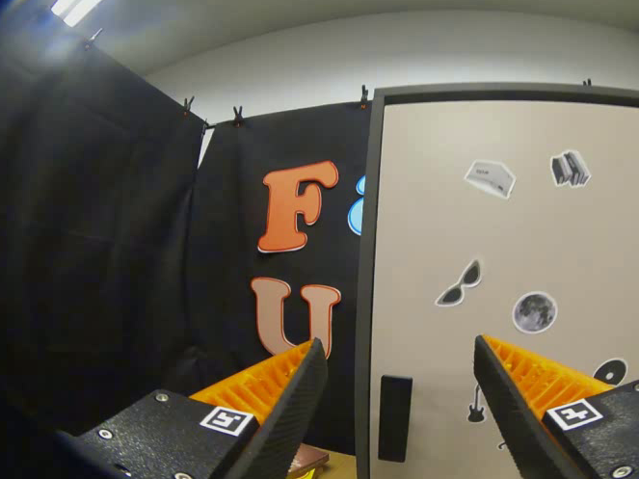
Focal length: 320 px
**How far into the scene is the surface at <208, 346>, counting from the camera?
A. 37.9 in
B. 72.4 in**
A. 37.9 in

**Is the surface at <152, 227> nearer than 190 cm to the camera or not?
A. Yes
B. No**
A. Yes

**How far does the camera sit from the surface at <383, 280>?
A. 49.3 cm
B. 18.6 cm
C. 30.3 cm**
C. 30.3 cm

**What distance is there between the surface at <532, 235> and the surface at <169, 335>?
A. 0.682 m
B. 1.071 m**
B. 1.071 m

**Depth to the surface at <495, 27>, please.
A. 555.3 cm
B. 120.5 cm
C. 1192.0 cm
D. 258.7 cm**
B. 120.5 cm

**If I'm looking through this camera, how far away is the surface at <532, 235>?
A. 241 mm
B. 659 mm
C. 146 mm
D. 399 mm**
A. 241 mm

